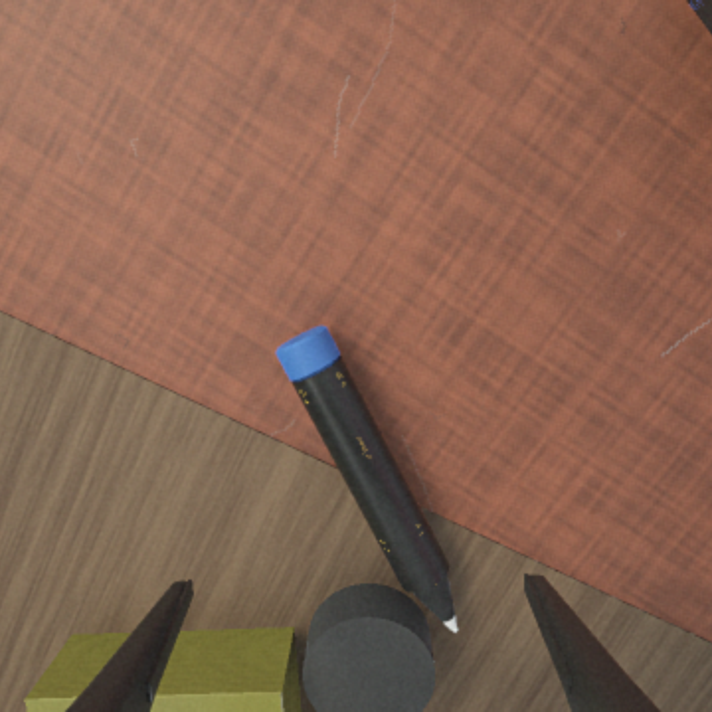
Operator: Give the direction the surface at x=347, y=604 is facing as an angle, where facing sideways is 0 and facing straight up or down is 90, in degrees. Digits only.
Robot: 0
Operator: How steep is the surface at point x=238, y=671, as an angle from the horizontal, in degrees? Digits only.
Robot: 90
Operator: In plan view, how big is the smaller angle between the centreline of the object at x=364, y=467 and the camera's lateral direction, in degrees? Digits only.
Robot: 63
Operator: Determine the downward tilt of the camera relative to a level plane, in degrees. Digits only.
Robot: 78
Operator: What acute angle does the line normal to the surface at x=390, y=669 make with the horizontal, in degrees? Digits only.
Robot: 90
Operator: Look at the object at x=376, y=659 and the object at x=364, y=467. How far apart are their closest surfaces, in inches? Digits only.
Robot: 0.2
